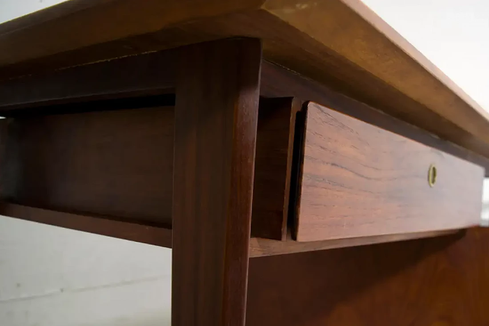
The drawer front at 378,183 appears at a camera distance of 123.7 centimetres.
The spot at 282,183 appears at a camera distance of 105.8 centimetres.
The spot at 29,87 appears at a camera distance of 128.0 centimetres.
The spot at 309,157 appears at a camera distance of 107.1 centimetres.
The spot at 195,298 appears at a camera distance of 104.1 centimetres.
